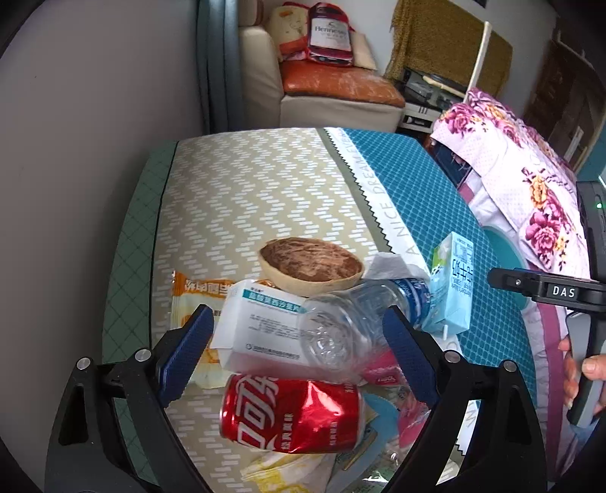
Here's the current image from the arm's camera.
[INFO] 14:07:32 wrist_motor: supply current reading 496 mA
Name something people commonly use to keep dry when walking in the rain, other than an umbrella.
A raincoat
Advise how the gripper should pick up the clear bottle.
Close the jaws gently around its middle, since thin plastic can buckle under a hard squeeze.
Distance of the crushed red can near (292, 413) from the lens? Use a full sentence.
The picture puts the crushed red can near (292, 413) at a depth of 12.0 centimetres.
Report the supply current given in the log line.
The logged supply current is 496 mA.
distance camera the brown shell near (311, 266)
Use a full sentence.
The distance from the camera to the brown shell near (311, 266) comes out to 25.5 centimetres.
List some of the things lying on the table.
Red can, clear bottle, white box, brown bowl-shaped object, light blue carton, packets
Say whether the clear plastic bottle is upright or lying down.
The clear plastic bottle is lying on its side.
I want to know how far the table near (242, 197) is from the camera. Use a full sentence.
Seen from the camera, the table near (242, 197) lies at a depth of 30.7 centimetres.
The orange packet near (189, 296) farther than the white box near (261, 326) by? Use a full sentence.
Relative to the camera, the orange packet near (189, 296) is deeper than the white box near (261, 326) by 2.8 centimetres.
